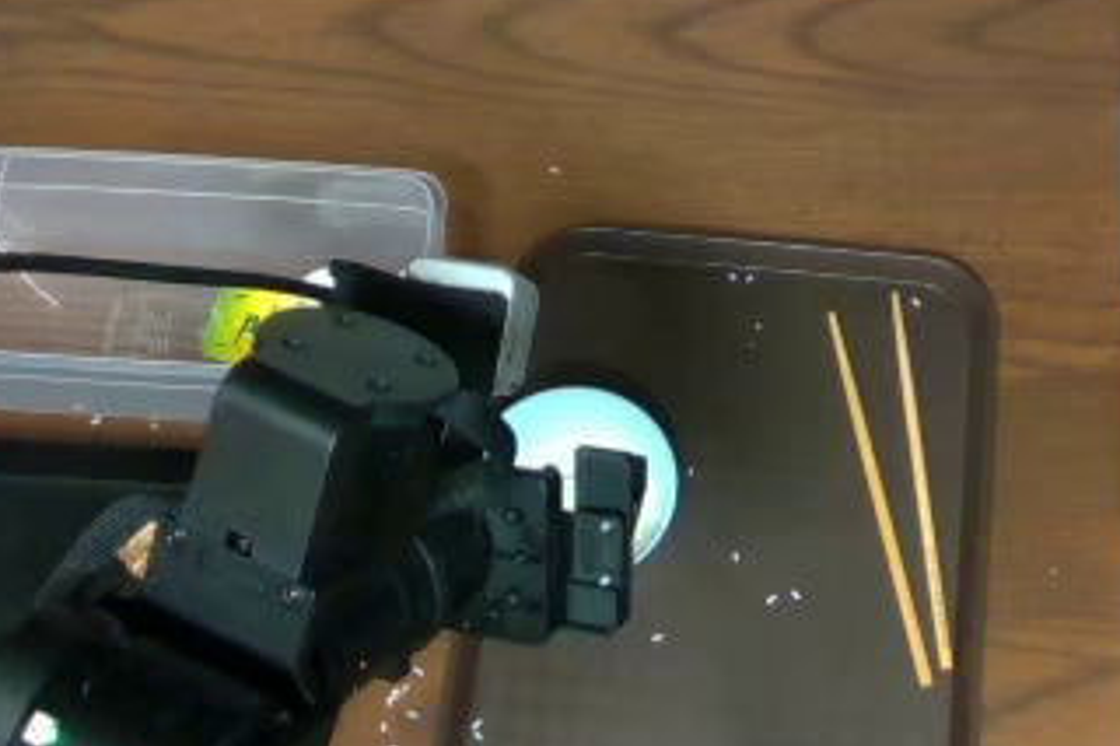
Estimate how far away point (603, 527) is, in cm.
55.5
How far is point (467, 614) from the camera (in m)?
0.563
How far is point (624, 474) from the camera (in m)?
0.553
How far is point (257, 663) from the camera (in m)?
0.439
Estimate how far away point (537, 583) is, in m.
0.548
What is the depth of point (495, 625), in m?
0.560
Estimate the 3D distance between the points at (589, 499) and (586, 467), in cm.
1.2
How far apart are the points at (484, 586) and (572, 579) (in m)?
0.031
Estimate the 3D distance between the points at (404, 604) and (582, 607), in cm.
8.6
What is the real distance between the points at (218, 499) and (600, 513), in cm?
16.5
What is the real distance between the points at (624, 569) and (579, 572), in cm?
1.6
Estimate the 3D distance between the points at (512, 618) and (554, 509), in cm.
4.6
